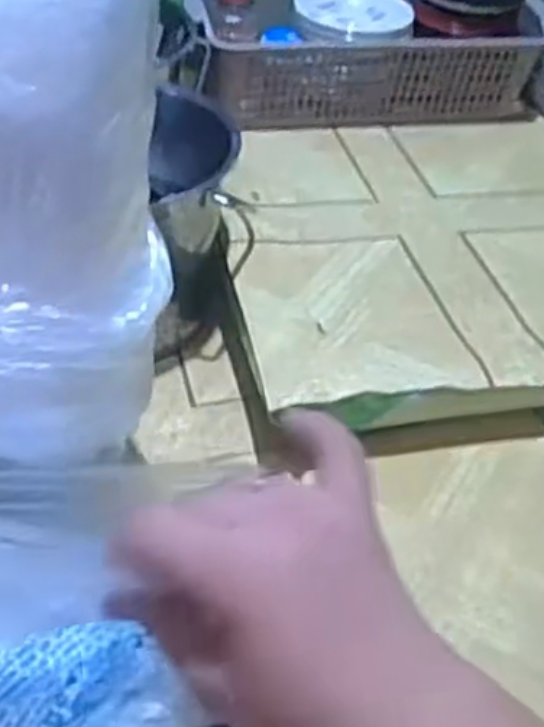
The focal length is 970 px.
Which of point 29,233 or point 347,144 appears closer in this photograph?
point 29,233

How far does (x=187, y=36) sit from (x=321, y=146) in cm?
13.7

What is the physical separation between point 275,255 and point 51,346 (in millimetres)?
250

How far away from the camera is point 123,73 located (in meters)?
0.392

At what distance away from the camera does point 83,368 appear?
0.437 metres

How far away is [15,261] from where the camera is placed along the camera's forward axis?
0.403m

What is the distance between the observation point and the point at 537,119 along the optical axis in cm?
85.1

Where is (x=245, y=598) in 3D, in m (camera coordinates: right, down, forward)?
(-0.010, 0.082, 0.349)

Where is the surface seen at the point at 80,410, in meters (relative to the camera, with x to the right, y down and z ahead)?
(-0.091, 0.022, 0.458)

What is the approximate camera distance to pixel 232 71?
73.1 centimetres

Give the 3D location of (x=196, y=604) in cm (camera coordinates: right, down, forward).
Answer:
(-2.8, 8.5, 35.5)

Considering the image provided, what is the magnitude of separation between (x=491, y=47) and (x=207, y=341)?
1.136 feet

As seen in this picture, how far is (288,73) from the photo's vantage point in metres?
0.747

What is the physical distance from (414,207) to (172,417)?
0.245 metres

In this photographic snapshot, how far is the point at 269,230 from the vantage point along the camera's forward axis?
0.664m

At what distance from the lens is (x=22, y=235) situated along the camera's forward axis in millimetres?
399

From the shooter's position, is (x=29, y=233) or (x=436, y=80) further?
(x=436, y=80)

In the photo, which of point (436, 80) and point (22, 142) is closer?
point (22, 142)

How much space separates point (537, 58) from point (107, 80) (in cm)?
51.8

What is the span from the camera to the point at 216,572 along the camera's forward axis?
35.2 cm

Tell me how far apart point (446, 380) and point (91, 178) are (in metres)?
0.256
